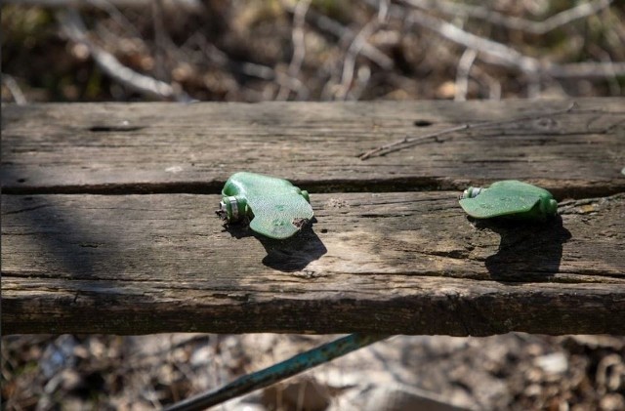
How long is the second green frog-shaped object seen at [266, 204]? Use cm. Leave out the unit.
Answer:
7.8
How long is the bare branch seen at [452, 130] in reality? Use cm. Leave out the unit.
Answer:
21.5
Need depth of the second green frog-shaped object seen at [266, 204] from the camera. Use cm. Leave out the unit.
Answer:
89.8
